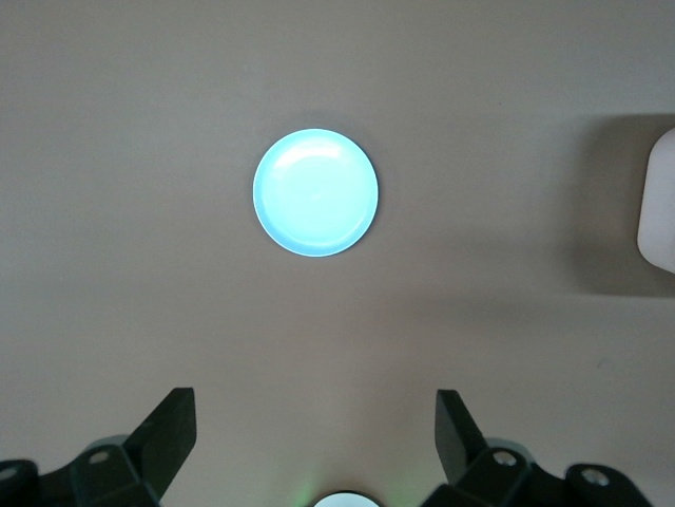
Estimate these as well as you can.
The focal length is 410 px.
> How far from the camera would you say the surface at (405, 91) is in m? Use a full sentence.
Along the camera's viewing axis, the surface at (405, 91) is 0.577 m out.
> Give me the depth of the surface at (374, 473). (Unit: m) Use a full sentence.
In camera coordinates, the surface at (374, 473) has a depth of 0.693 m.
> Quick one: depth of the box seen at (659, 202) in m? Use a full sentence.
Along the camera's viewing axis, the box seen at (659, 202) is 0.528 m out.
> Check which of the surface at (424, 114) and the surface at (135, 463) is farther from the camera. Use a full sentence.
For the surface at (424, 114) versus the surface at (135, 463), the deeper object is the surface at (424, 114).
